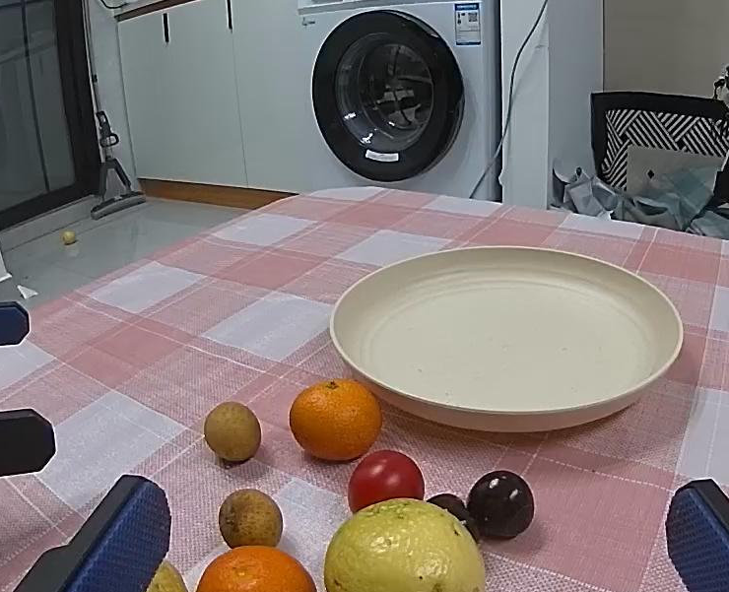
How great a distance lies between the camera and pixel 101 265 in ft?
5.26

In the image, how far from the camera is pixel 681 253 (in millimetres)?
413

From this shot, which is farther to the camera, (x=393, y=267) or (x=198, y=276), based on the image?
(x=198, y=276)

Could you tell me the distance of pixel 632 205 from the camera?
131.2 cm

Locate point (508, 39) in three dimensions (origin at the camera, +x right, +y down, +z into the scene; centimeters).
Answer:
(30.5, -56.2, 120.8)

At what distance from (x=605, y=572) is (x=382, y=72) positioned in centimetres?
142.8

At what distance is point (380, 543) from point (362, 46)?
1.36 metres

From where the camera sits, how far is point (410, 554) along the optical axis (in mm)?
154

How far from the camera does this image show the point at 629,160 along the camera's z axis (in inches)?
60.21

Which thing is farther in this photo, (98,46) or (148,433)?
(98,46)

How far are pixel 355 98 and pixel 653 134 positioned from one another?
2.653ft

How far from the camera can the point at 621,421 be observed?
253mm

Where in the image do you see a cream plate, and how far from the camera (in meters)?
(506, 335), 0.329 meters

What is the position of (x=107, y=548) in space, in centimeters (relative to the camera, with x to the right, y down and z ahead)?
(-4.1, 3.9, 8.3)

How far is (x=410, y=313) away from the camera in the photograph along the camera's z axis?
0.36 m

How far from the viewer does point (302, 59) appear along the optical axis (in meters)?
1.50

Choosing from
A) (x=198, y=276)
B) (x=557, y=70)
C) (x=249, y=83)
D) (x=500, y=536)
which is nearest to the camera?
(x=500, y=536)

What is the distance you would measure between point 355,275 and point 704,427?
0.843 ft
